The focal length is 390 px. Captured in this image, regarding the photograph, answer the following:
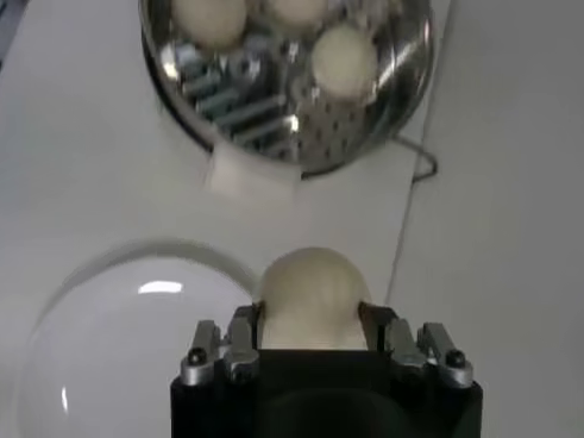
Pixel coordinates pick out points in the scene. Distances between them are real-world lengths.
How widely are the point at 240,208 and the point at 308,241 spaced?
0.110 metres

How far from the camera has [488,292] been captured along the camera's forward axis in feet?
2.157

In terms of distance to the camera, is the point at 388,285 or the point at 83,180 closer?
the point at 83,180

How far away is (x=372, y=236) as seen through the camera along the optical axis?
0.602 metres

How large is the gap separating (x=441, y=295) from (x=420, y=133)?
266 mm

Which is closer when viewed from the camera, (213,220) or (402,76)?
(402,76)

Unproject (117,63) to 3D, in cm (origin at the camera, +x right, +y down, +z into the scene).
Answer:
(-23.0, -20.4, 51.1)

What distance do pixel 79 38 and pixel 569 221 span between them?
2.798 feet

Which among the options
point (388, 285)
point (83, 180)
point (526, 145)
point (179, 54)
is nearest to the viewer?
point (179, 54)

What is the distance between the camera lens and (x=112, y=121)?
1.659ft

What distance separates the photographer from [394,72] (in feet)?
1.533

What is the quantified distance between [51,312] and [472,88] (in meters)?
0.716

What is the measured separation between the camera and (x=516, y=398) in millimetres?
661

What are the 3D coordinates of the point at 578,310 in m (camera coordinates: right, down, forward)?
(0.531, 0.168, 0.710)

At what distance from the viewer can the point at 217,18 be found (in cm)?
40.0

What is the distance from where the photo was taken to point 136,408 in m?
0.490

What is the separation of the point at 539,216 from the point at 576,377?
0.995 feet

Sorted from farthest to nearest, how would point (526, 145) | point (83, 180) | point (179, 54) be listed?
1. point (526, 145)
2. point (83, 180)
3. point (179, 54)

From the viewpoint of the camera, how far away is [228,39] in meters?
0.415

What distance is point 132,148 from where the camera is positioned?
0.511 meters

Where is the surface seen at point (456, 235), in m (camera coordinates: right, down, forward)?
(0.274, 0.027, 0.646)

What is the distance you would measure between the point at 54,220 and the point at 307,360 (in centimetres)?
44.5
